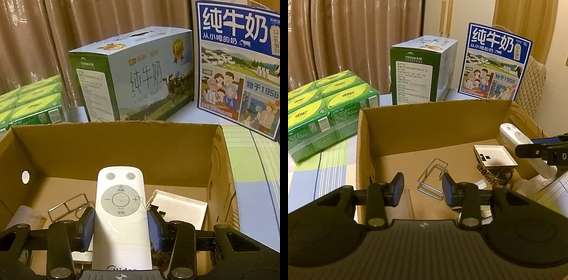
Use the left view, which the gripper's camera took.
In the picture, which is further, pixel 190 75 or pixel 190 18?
pixel 190 18

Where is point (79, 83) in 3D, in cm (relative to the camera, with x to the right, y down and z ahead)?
(-12.5, -12.2, 41.3)

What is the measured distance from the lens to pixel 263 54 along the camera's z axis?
0.332 metres

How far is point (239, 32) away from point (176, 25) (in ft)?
3.171

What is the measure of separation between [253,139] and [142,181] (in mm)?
364

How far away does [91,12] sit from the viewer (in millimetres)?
1138

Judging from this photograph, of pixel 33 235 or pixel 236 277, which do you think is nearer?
pixel 236 277

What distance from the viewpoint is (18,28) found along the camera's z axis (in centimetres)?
112.3

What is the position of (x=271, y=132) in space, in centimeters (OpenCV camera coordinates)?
(29.8, -2.5, 40.3)

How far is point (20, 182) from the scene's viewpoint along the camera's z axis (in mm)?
325

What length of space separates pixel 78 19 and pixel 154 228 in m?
1.345

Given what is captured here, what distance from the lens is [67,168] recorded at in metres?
0.353

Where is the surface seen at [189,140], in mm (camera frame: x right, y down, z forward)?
(66, -1, 272)

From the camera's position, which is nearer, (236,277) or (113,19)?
(236,277)

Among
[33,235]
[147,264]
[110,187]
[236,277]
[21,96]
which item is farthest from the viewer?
[21,96]

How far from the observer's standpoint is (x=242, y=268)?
2.06 inches

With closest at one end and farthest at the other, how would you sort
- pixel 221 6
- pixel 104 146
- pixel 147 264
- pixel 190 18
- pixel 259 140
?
1. pixel 147 264
2. pixel 104 146
3. pixel 221 6
4. pixel 259 140
5. pixel 190 18

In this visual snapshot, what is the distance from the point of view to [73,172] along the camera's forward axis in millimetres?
359

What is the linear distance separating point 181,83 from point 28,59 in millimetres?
1291

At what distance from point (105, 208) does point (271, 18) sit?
411mm

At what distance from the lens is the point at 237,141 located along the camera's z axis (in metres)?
0.420

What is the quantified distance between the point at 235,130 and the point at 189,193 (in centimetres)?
21.8

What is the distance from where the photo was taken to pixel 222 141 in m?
0.230
